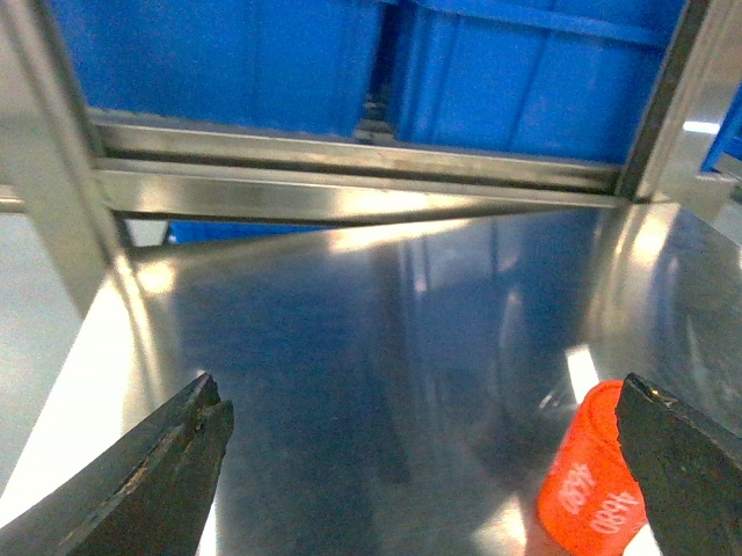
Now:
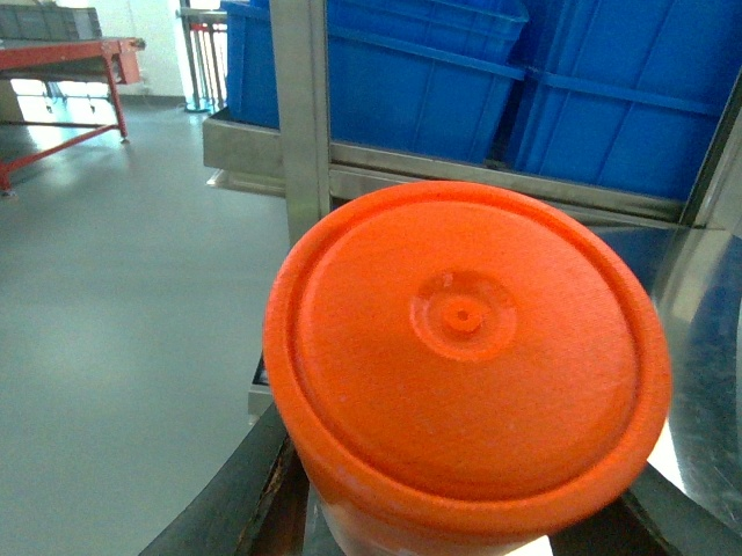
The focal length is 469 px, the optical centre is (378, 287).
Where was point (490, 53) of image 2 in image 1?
out of view
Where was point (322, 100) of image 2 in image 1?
[40, 52]
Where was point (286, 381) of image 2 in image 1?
moved
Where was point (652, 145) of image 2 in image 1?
[579, 91]
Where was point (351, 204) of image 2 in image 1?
moved
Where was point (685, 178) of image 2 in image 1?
[621, 134]
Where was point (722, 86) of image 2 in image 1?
[669, 1]
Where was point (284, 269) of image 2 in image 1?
moved
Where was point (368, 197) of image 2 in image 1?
moved
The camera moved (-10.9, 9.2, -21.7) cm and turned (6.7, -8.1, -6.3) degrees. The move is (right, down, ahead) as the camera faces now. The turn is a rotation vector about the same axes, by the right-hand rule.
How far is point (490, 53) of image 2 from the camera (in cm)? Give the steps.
In image 1: out of view, so can't triangulate
Depth by eye ≈ 71.5 cm
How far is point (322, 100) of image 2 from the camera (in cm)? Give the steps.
In image 1: (40, 52)
Lens distortion: small
Without the rotation = (40, 52) rotated by (-6.7, 8.1, 6.3) degrees = (166, 105)
Shift in x = 166 - 322 = -156 px
Pixels from centre = 166 - 378 = -212 px
Depth = (focal length * move right - pixels from centre * move ahead) / shift = (469 * (-10.9) - (-212) * (-21.7)) / (-156) = (-5112.1 - 4600.4) / (-156) = -9712.5 / (-156) = 62.3 cm
